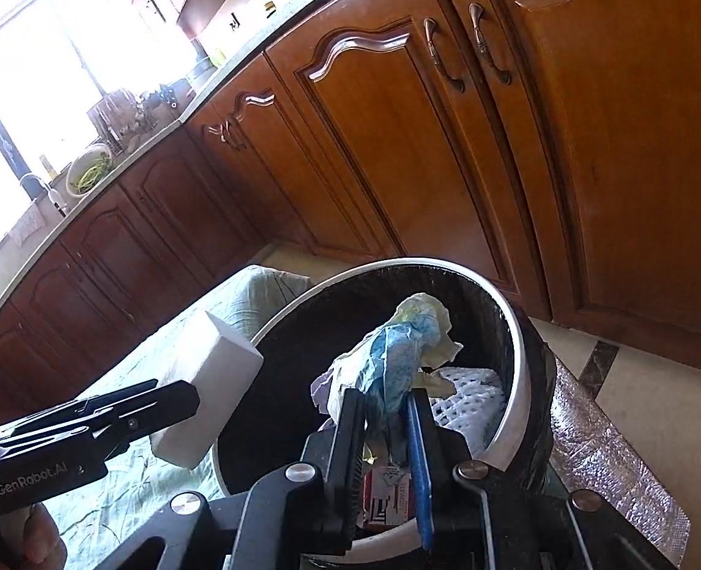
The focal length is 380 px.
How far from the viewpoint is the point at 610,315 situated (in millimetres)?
537

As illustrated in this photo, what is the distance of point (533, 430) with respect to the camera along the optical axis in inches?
6.35

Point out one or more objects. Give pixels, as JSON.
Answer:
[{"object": "red-and-white printed carton", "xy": [387, 500]}, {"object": "white foam net", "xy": [471, 391]}]

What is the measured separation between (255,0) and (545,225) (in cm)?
165.0

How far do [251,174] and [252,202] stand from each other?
24.6cm

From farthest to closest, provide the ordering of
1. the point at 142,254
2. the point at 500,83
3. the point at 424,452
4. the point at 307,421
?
the point at 142,254
the point at 500,83
the point at 307,421
the point at 424,452

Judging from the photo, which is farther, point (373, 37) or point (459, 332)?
point (373, 37)

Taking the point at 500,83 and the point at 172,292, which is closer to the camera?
the point at 500,83

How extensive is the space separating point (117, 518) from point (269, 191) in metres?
1.14

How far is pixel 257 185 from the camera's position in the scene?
1293mm

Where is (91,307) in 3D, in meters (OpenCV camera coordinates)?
(-1.116, 0.082, 1.336)

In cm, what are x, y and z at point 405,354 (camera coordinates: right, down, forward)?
(1.8, 2.3, 12.1)

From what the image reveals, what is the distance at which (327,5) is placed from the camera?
1.563ft

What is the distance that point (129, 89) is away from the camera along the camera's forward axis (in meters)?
1.54

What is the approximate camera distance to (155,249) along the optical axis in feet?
4.80

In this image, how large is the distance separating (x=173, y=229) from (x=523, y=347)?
1602mm

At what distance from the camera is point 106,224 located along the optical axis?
1318 millimetres

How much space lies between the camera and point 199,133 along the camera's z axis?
4.407 ft
